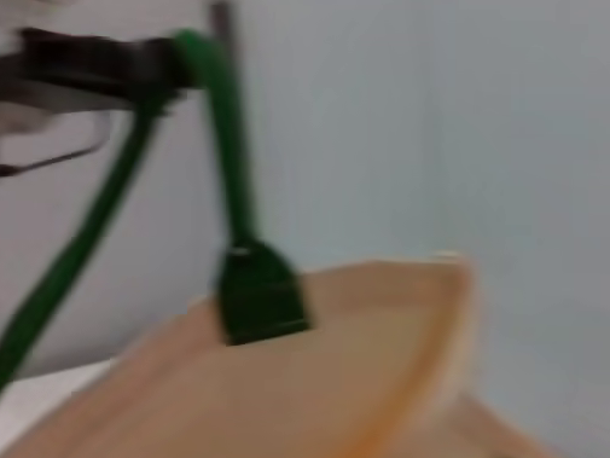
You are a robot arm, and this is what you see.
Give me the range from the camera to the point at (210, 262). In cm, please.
94.4 cm.

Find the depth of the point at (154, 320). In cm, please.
91.2 cm.

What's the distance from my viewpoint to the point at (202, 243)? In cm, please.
93.7 cm.

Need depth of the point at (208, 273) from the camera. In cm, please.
94.3 cm.

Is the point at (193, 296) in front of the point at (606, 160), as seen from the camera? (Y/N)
N.

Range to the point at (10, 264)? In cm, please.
84.0 cm.

